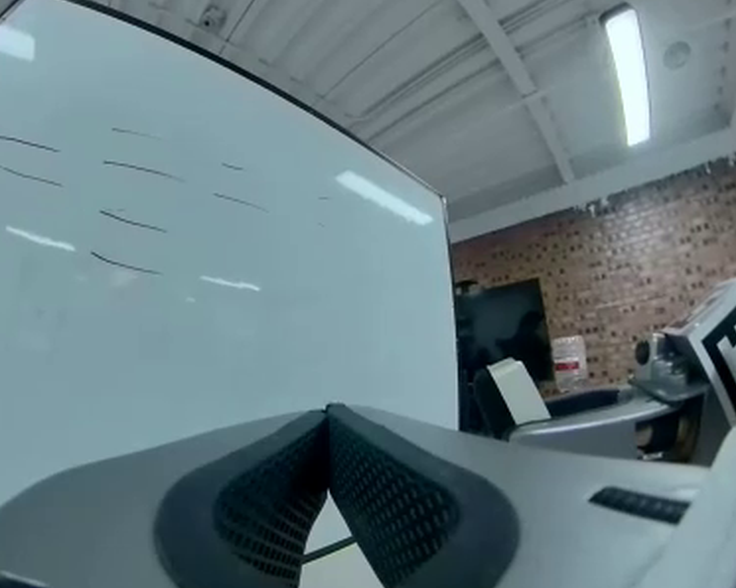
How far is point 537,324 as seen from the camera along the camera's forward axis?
1.885 meters

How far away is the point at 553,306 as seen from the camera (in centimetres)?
248.1

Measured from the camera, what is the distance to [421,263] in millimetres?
799

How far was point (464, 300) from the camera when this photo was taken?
2.201 meters

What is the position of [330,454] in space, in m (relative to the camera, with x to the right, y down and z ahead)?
(-0.012, 0.057, 0.099)

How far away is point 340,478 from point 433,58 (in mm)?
2055

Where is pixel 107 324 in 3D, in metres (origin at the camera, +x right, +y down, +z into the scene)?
(-0.307, 0.043, 0.276)

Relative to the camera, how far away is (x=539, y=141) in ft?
6.975

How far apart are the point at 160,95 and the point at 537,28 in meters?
1.891

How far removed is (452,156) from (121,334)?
8.523ft

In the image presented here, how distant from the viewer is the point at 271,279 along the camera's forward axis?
1.504ft

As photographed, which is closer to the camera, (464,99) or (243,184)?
(243,184)

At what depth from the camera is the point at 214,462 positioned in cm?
6.2

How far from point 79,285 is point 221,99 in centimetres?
39.7

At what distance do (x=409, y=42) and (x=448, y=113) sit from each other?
0.651 meters

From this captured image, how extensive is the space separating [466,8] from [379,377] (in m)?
1.733

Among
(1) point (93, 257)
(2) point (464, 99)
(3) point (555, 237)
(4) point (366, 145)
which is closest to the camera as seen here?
(1) point (93, 257)

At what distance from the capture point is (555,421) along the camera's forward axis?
0.545 ft

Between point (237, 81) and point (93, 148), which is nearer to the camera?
point (93, 148)

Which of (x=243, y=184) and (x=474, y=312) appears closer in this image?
(x=243, y=184)

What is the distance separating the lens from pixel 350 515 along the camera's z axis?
0.289ft

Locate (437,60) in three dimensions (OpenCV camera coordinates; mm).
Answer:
(460, -1389, 1491)

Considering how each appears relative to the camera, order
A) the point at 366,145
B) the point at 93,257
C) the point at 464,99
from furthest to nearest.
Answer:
the point at 464,99
the point at 366,145
the point at 93,257
